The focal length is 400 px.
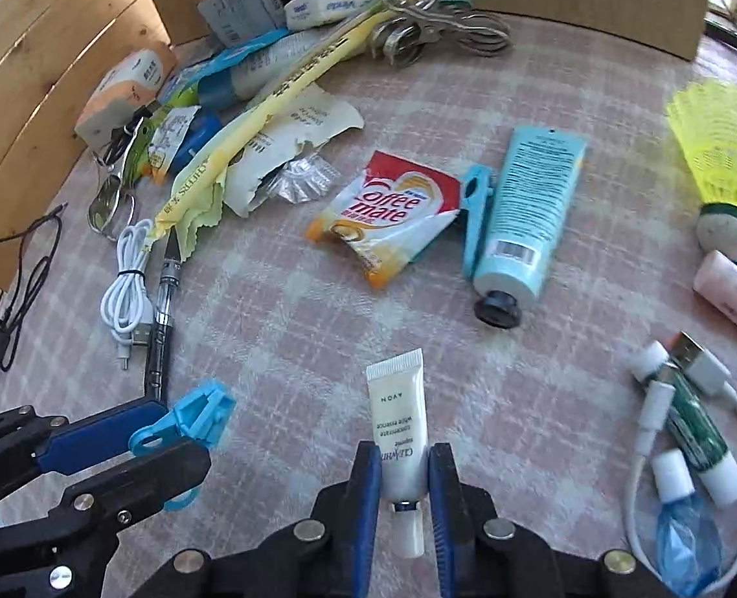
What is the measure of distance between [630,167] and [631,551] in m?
0.17

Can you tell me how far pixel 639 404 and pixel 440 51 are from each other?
0.774ft

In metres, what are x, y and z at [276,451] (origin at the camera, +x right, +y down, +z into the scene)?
(-0.040, 0.063, 0.157)

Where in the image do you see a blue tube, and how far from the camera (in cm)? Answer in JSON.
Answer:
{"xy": [525, 222], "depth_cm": 14.2}

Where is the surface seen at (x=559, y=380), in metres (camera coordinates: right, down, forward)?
(0.070, 0.029, 0.133)

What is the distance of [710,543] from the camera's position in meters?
0.08

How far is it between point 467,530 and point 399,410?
53 mm

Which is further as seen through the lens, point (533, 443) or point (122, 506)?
point (533, 443)

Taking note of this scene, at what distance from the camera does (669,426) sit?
0.11 metres

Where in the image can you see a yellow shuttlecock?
(720, 138)

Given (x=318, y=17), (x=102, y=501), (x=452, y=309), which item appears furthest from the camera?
(x=318, y=17)

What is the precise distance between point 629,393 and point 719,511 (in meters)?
0.07

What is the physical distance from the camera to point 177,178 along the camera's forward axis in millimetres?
231

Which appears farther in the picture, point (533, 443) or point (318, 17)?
point (318, 17)

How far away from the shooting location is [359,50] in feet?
0.74

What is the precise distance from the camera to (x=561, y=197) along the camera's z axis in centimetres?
14.8

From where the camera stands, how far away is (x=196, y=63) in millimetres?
320

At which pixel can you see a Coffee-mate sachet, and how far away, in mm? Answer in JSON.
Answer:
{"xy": [383, 217], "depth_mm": 167}

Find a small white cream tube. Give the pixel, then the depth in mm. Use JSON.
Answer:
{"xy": [399, 429], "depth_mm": 119}

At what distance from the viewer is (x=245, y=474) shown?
0.516 ft

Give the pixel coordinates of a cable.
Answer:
[653, 407]

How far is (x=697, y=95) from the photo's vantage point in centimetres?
11.5
